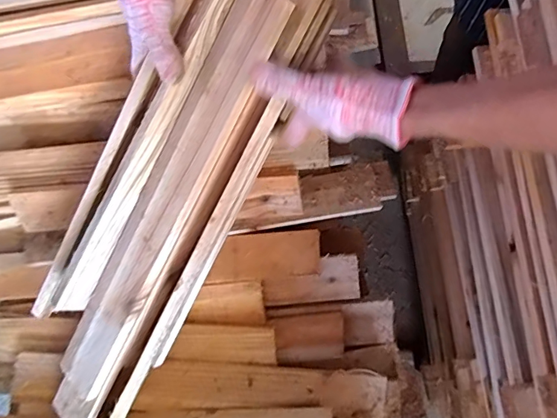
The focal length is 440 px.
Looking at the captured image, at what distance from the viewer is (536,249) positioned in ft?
1.488

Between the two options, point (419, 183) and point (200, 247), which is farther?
point (419, 183)

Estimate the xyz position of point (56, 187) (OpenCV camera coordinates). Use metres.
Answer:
(-0.292, -0.031, 0.603)

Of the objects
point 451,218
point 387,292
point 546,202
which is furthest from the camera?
point 387,292

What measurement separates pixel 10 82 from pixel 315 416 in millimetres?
566

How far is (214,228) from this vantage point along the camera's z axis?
468 mm

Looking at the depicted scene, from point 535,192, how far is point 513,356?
21.1 cm

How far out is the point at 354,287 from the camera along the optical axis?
2.070 feet

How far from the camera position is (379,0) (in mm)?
1045

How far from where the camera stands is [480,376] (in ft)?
2.094

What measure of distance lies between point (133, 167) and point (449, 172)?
44.9 cm

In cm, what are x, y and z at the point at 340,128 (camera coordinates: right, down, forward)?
(5.8, -7.5, 40.0)

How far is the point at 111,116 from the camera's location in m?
0.608

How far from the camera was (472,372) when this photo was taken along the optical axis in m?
0.654

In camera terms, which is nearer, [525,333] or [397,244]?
[525,333]

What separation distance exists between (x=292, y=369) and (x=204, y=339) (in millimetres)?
124

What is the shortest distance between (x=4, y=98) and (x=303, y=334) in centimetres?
50.2

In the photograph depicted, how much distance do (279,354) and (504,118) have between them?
44.5 cm

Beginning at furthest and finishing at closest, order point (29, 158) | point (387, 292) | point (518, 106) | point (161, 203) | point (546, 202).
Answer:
1. point (387, 292)
2. point (29, 158)
3. point (161, 203)
4. point (546, 202)
5. point (518, 106)

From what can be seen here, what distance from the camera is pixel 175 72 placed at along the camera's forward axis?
0.430 meters

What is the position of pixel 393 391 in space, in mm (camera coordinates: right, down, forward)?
(159, 245, 621)

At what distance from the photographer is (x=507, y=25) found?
1.537 feet

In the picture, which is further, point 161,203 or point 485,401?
point 485,401
